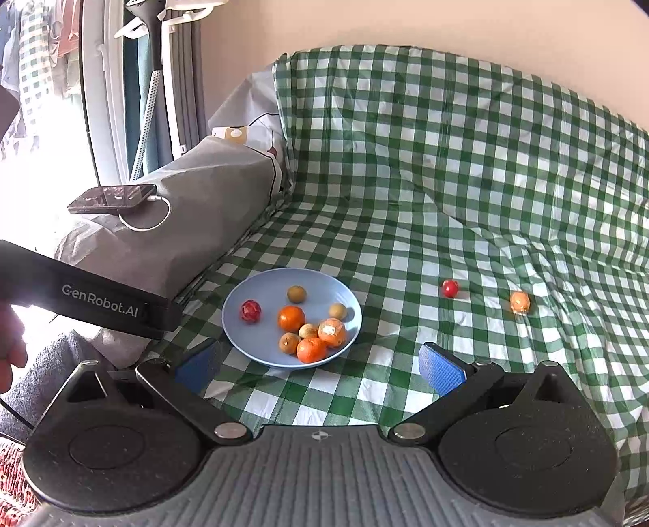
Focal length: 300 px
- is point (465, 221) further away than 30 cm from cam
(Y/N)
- Y
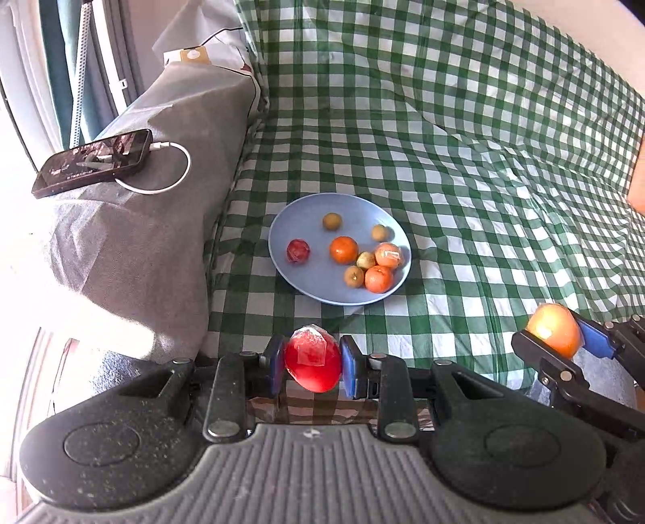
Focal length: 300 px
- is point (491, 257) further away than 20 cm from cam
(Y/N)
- Y
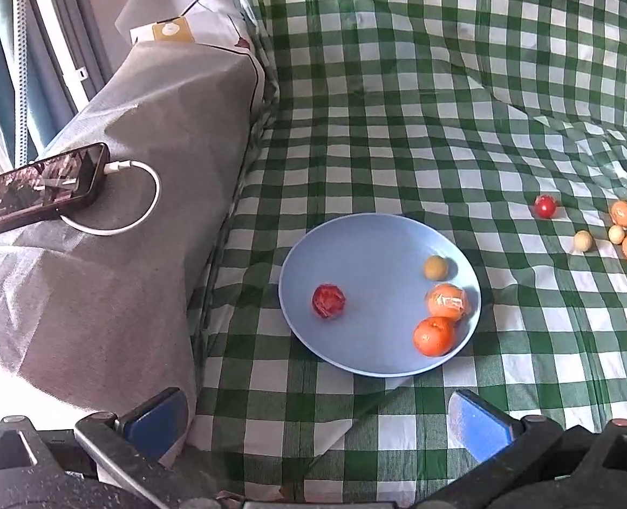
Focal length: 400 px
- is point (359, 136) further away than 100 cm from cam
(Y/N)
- N
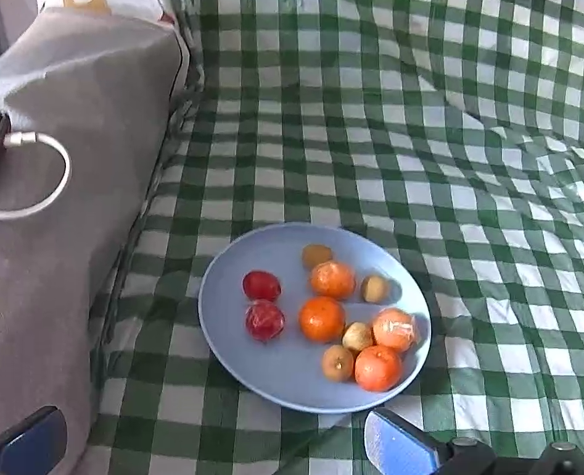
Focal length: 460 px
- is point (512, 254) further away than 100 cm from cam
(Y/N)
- N
